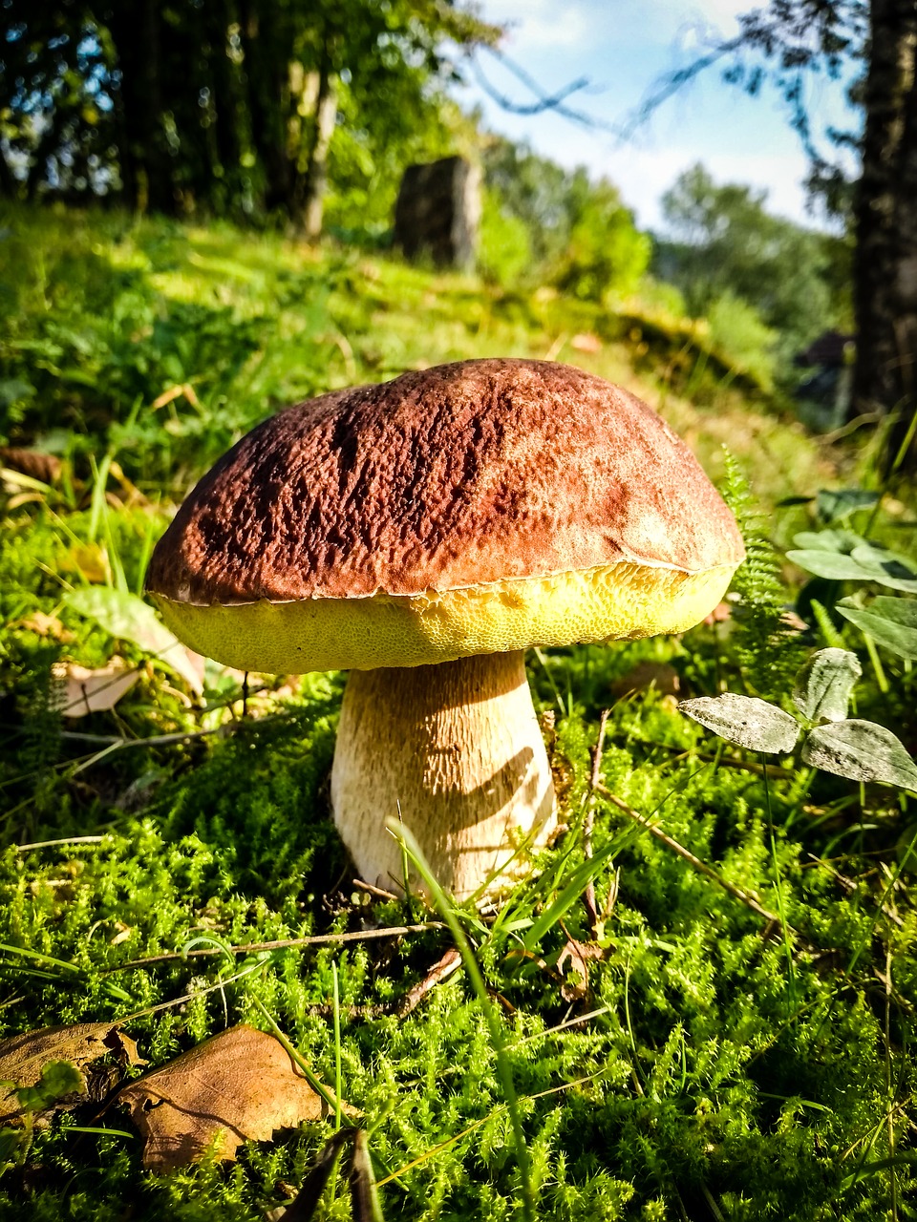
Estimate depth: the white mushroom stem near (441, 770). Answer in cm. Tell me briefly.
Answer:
The estimated depth of the white mushroom stem near (441, 770) from the camera is 17.3 cm.
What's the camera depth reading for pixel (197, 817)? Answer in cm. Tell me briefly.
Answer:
Pixel (197, 817) appears at a camera distance of 20.0 cm.
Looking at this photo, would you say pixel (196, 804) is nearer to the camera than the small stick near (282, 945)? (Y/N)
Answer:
N
